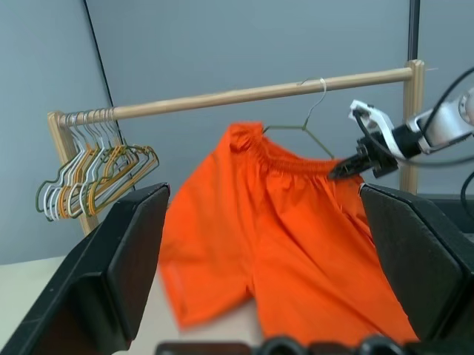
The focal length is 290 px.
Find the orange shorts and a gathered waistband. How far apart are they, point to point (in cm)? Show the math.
Orange shorts: at (259, 225), depth ≈ 49.7 cm
Gathered waistband: at (247, 137), depth ≈ 50.3 cm
Offset across the image ≈ 15.3 cm
Depth offset = 50.3 - 49.7 = 0.6 cm
Distance = √(offset across the image² + depth offset²) = √(15.3² + 0.6²) = 15.3 cm
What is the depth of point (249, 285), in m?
0.434
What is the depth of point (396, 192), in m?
0.088
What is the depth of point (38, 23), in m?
0.966
